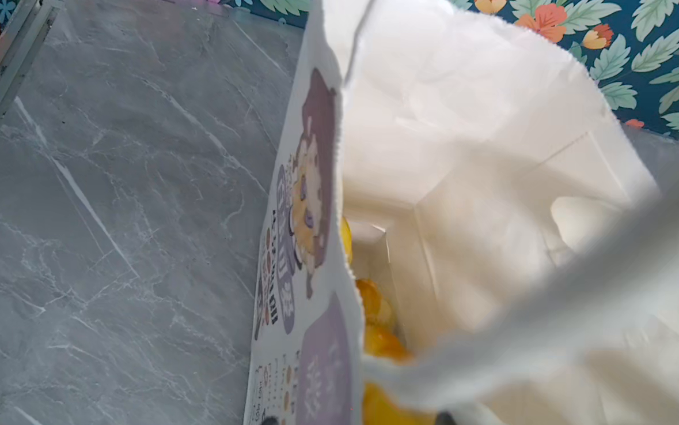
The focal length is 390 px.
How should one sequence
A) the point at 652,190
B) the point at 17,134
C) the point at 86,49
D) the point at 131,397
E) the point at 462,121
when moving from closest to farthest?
the point at 652,190 → the point at 462,121 → the point at 131,397 → the point at 17,134 → the point at 86,49

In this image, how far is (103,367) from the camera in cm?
31.3

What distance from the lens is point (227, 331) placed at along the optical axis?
34.2cm

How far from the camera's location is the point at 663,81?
531 millimetres

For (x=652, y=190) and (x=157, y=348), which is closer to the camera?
(x=652, y=190)

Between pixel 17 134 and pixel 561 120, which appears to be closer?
pixel 561 120

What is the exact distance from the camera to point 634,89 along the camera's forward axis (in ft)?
1.801

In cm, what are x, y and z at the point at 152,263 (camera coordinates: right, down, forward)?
(-16.4, 4.3, 35.0)

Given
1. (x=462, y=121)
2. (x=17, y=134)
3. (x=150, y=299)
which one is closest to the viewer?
(x=462, y=121)

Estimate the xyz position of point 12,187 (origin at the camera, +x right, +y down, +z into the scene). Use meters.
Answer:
(-0.283, -0.021, 0.352)

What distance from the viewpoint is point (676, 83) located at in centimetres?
53.3

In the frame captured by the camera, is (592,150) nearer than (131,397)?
Yes

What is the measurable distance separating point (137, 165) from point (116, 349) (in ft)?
0.523

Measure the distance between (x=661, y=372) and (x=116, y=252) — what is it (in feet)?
1.249

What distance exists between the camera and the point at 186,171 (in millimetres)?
391

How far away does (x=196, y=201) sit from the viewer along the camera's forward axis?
1.250ft

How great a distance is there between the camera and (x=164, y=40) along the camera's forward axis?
0.447m

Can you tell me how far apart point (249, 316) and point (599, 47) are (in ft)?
1.770

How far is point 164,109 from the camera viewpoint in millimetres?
412

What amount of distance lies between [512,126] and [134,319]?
31.8 centimetres

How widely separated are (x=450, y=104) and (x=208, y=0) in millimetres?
428

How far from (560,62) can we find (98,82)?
424 millimetres

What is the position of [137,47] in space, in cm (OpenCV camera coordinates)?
(-21.9, -16.8, 43.5)
